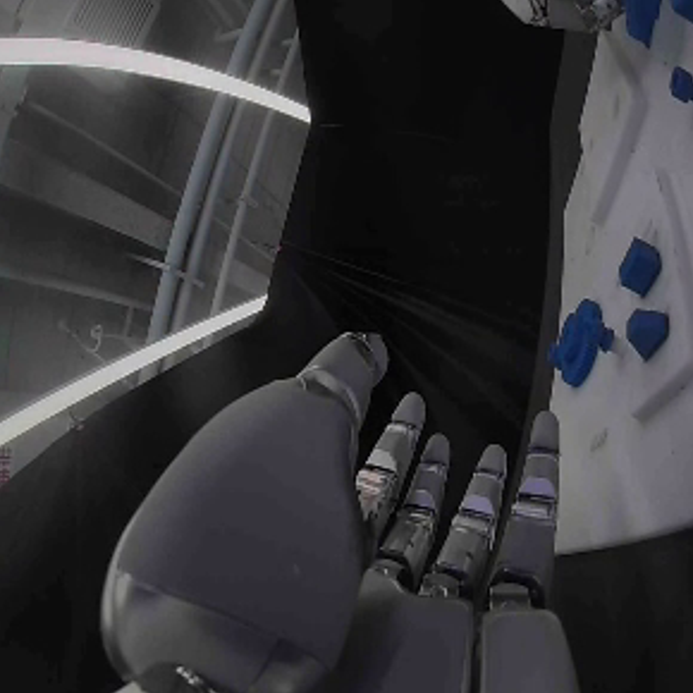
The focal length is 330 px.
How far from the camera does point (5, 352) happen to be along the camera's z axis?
1.478 metres

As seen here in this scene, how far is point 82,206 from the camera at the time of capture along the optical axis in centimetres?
156.4

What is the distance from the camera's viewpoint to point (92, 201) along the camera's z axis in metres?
1.616

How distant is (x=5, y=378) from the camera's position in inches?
59.09

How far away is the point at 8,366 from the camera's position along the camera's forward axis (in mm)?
1507

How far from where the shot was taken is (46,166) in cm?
128.0
